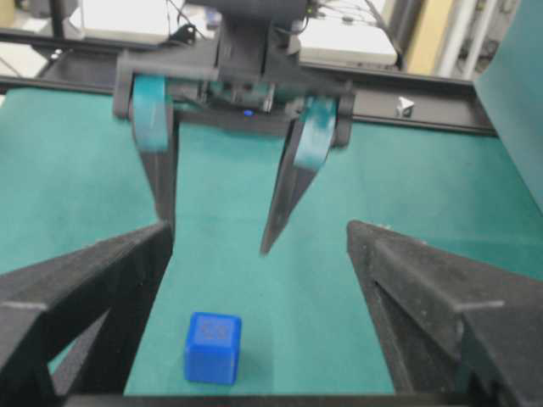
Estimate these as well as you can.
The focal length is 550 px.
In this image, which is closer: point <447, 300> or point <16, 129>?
point <447, 300>
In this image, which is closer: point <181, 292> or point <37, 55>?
point <181, 292>
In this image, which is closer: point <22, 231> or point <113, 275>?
point <113, 275>
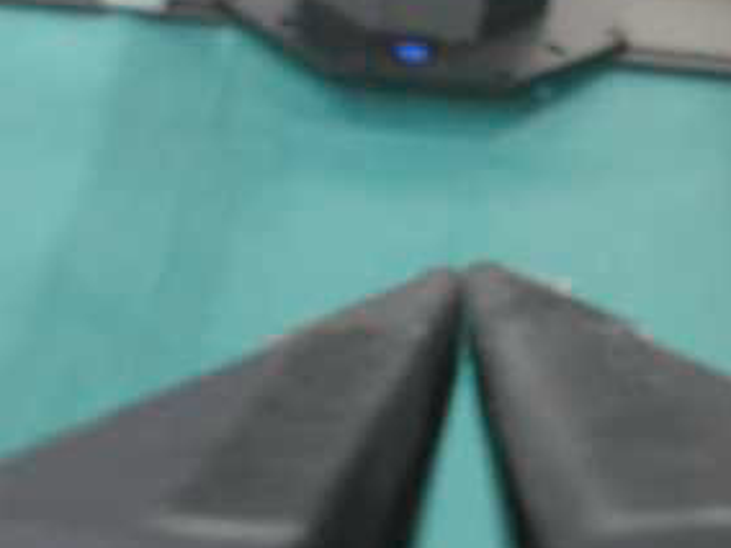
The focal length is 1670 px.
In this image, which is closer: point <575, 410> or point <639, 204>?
point <575, 410>
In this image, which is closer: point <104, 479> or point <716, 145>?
point <104, 479>
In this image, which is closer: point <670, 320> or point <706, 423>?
point <706, 423>
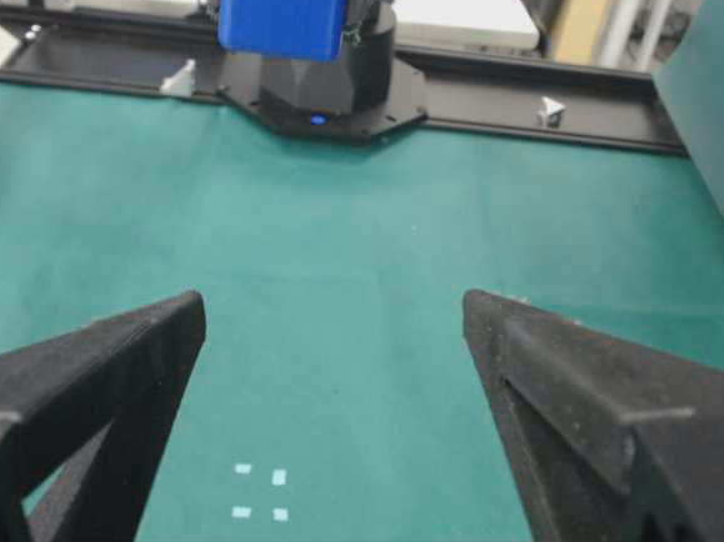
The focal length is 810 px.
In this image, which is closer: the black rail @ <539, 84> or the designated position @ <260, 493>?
the designated position
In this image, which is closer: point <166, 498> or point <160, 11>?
point <166, 498>
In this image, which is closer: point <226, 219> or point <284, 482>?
point <284, 482>
